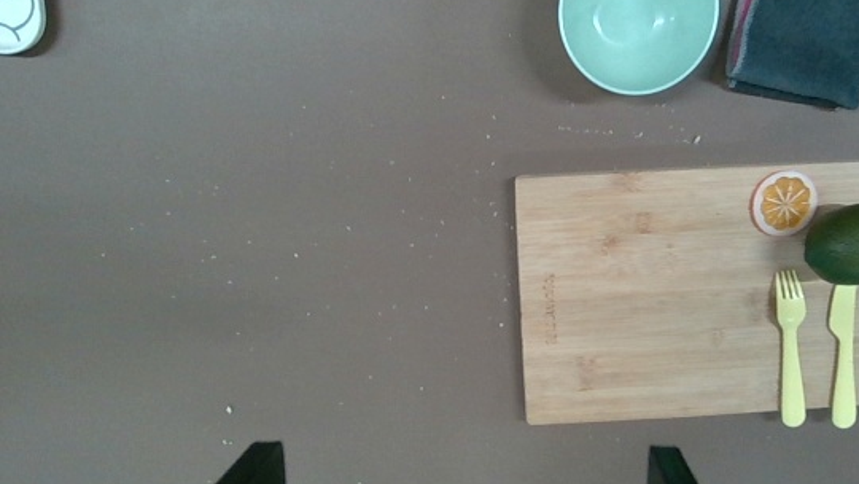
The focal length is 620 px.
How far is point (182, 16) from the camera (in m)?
0.502
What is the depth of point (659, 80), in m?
0.482
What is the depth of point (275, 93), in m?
0.519
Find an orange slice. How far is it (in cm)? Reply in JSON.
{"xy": [781, 202], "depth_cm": 53.2}
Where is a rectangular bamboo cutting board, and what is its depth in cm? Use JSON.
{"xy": [670, 298], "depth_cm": 55.7}
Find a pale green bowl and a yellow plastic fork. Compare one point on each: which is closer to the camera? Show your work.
Pale green bowl: pixel (637, 8), depth ≈ 49.6 cm
Yellow plastic fork: pixel (792, 347), depth ≈ 56.6 cm
Compare the depths: 49.6 < 56.6
Closer to the camera: pale green bowl
